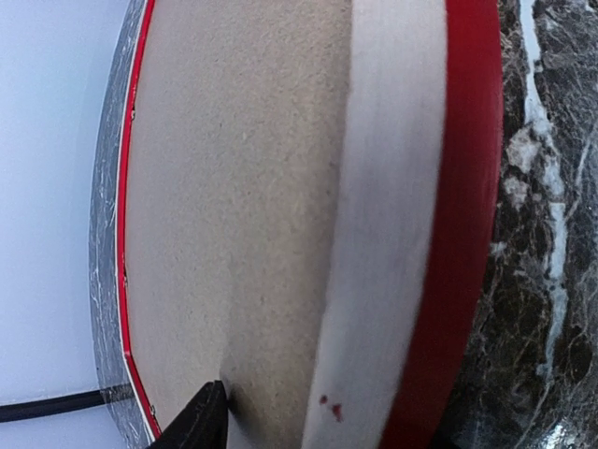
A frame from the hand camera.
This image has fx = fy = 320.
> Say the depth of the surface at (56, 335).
539mm
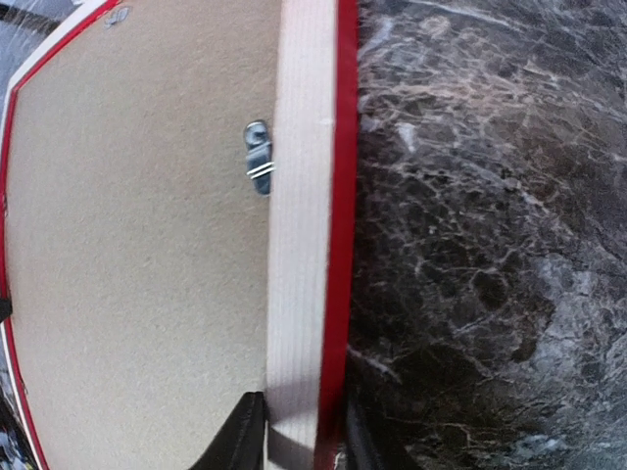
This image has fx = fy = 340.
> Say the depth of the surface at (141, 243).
127mm
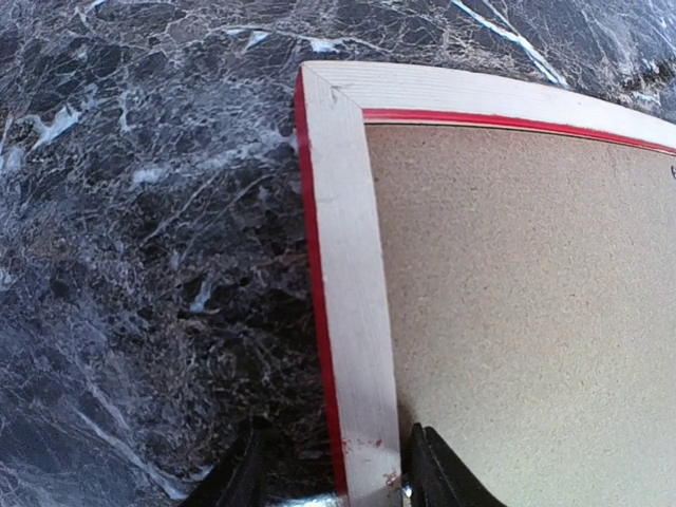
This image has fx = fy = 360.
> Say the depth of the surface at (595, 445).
115mm
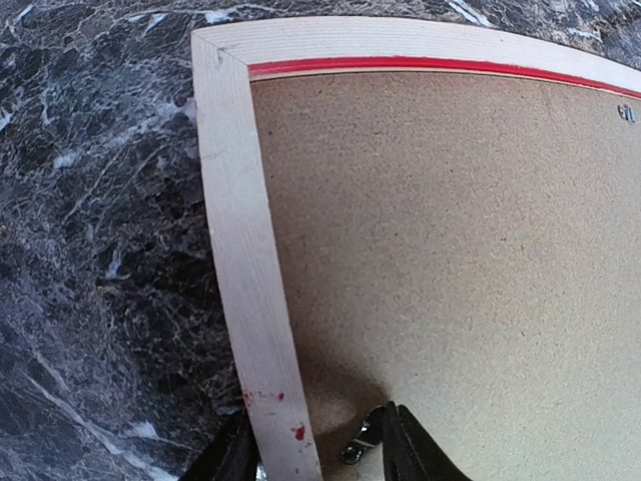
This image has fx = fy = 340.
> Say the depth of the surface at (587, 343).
109mm
